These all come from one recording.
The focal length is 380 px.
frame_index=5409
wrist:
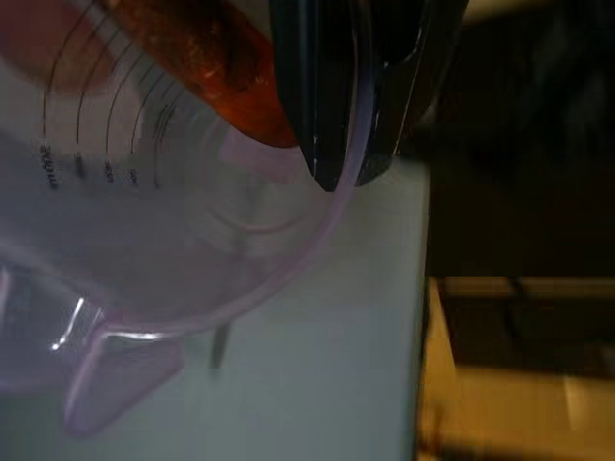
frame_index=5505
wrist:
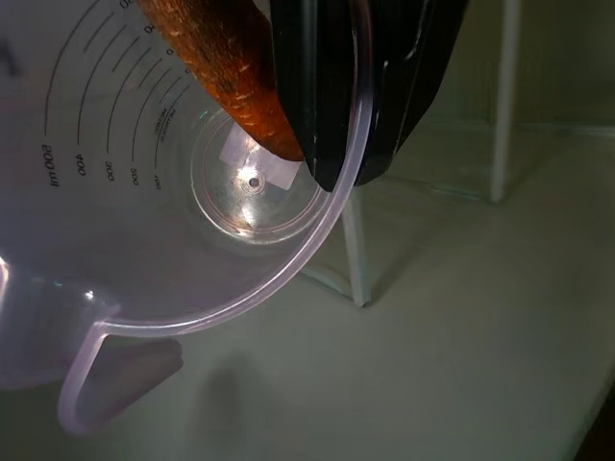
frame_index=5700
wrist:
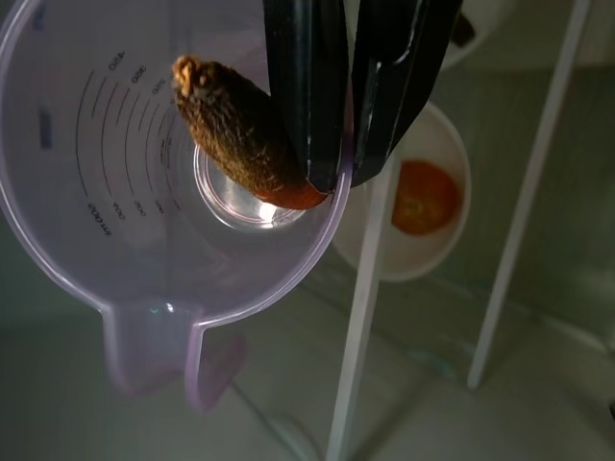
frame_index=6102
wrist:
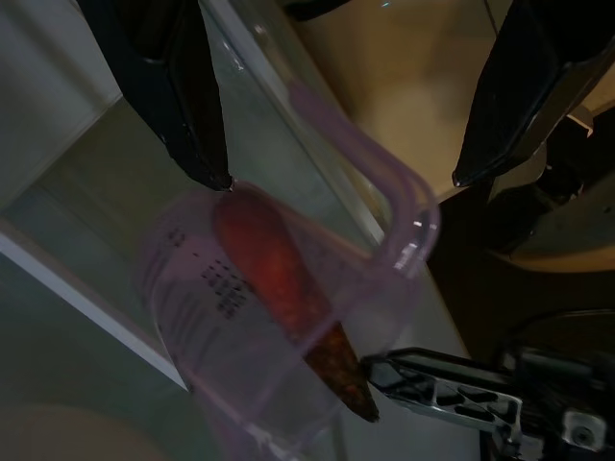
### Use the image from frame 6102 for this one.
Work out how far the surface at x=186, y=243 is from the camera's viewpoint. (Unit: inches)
6.0 in

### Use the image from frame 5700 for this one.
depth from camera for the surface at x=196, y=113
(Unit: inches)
3.3 in

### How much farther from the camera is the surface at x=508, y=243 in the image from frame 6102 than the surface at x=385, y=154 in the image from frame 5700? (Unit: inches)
14.8 in

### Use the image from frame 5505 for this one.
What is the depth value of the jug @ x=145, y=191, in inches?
6.2 in

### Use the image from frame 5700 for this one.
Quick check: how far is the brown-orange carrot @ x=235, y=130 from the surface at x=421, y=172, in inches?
10.9 in

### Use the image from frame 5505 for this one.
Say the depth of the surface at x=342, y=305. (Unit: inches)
10.3 in

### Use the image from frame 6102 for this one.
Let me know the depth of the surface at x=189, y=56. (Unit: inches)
2.9 in

